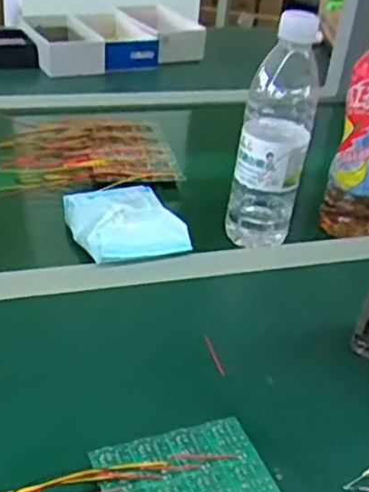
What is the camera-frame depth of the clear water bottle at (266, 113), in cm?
60.7
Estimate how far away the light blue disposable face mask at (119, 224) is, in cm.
62.1
